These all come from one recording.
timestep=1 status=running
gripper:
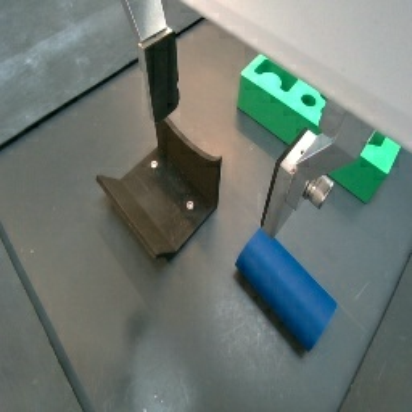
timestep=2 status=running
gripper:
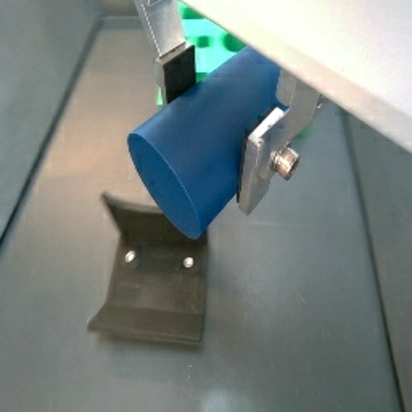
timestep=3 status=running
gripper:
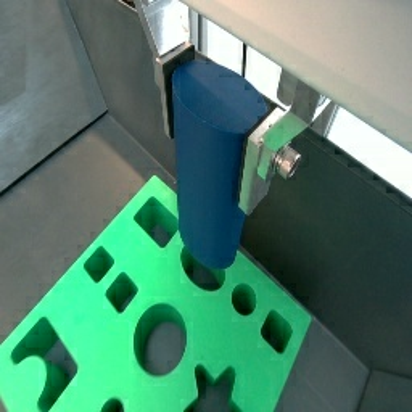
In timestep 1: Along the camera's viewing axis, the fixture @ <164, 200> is 13.4in out.
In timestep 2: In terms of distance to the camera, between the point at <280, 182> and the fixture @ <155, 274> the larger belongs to the point at <280, 182>.
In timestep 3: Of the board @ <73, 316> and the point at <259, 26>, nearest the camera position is the point at <259, 26>.
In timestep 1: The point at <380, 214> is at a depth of 13.5in.
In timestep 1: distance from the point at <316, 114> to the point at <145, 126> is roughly 10.3in
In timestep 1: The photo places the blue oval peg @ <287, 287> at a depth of 10.3in.
